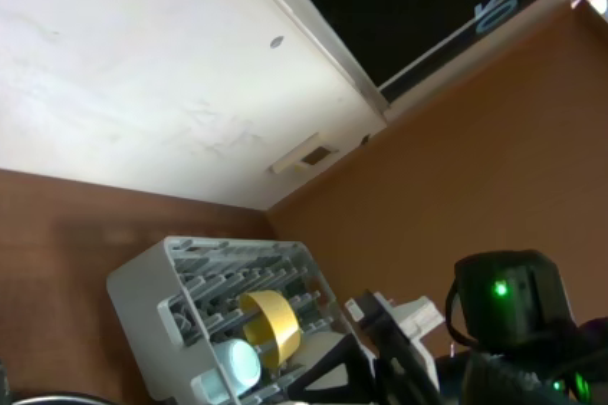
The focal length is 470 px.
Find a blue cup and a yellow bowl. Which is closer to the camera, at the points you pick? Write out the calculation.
Blue cup: at (237, 365), depth ~ 53.7 cm
Yellow bowl: at (270, 323), depth ~ 65.3 cm
Depths: 53.7 < 65.3
Closer: blue cup
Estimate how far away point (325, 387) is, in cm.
42.5
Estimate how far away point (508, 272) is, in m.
0.343
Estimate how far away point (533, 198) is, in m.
0.904
